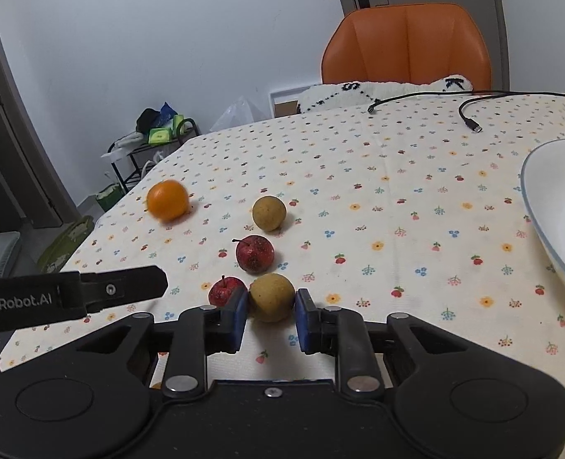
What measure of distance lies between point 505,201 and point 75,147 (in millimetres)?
2721

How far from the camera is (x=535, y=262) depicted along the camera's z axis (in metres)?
0.14

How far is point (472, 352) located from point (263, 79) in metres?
1.73

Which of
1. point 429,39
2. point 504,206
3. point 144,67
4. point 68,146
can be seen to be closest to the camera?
point 504,206

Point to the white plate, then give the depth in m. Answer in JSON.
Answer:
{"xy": [534, 203], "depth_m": 0.133}

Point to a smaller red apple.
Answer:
(225, 291)

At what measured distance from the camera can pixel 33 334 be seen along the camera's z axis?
0.663 feet

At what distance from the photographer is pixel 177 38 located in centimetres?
146.2

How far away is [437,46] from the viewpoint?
2.058ft

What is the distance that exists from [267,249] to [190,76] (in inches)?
68.90

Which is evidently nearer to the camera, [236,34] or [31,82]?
[236,34]

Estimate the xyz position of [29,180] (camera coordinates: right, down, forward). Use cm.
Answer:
(-227.1, -42.2, 207.6)

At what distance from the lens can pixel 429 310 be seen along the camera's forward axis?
5.81 inches

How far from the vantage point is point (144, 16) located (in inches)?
54.22

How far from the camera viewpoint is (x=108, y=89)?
1.71 metres

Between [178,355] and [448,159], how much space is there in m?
0.28

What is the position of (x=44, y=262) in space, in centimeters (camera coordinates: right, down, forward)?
(-188.1, 27.4, 191.8)

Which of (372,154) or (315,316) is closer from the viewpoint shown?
(315,316)

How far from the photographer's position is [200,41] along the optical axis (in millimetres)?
1457
